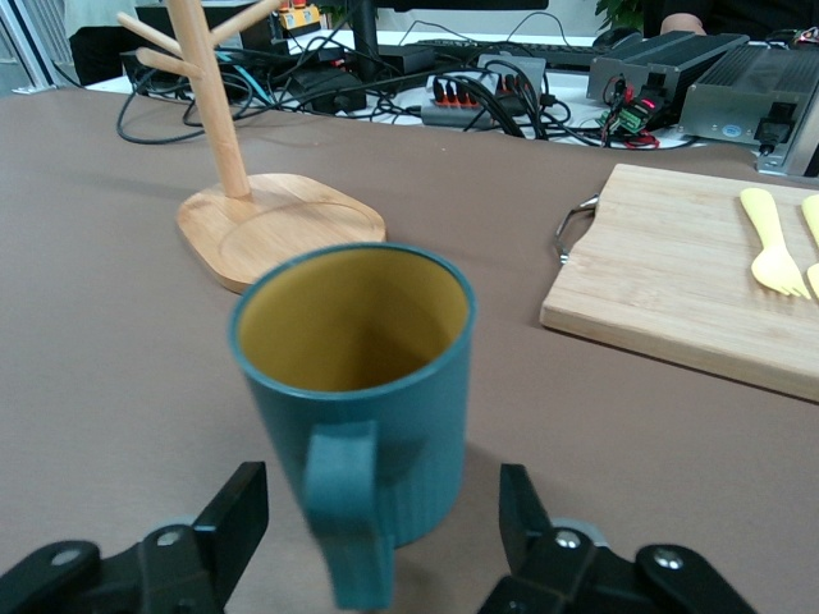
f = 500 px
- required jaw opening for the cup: 67 mm
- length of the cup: 119 mm
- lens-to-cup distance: 221 mm
